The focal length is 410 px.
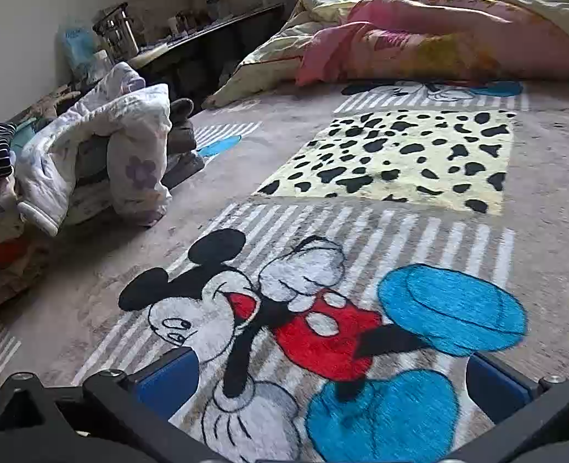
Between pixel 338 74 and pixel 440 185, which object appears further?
pixel 338 74

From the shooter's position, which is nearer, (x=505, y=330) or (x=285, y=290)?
(x=505, y=330)

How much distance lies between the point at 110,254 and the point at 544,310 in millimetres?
511

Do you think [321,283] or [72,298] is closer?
[321,283]

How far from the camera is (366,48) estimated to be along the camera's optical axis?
78.9 cm

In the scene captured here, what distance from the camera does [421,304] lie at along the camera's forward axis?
0.284 metres

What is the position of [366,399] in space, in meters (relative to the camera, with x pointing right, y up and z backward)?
(0.049, -0.104, -0.235)

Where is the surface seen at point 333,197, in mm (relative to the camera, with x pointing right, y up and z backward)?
(54, 38, -447)

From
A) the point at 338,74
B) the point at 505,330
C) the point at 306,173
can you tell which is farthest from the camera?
the point at 338,74

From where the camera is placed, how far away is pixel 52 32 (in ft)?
5.048

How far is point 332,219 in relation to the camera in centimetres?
41.1

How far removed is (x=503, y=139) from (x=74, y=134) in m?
0.593

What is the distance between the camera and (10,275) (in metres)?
0.511

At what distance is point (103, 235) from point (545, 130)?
25.17 inches

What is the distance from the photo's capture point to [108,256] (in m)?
0.521

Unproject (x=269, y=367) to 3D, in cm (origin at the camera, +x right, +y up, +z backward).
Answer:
(-1.2, -9.7, -28.3)

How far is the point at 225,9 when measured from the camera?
6.469 feet

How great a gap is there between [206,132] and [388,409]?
2.524ft

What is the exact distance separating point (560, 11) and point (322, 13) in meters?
0.627

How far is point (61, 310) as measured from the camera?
0.452 m

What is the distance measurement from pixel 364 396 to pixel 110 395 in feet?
0.631

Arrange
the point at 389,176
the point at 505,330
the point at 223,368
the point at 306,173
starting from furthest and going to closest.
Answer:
the point at 306,173 > the point at 389,176 > the point at 223,368 > the point at 505,330

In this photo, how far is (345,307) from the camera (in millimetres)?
307
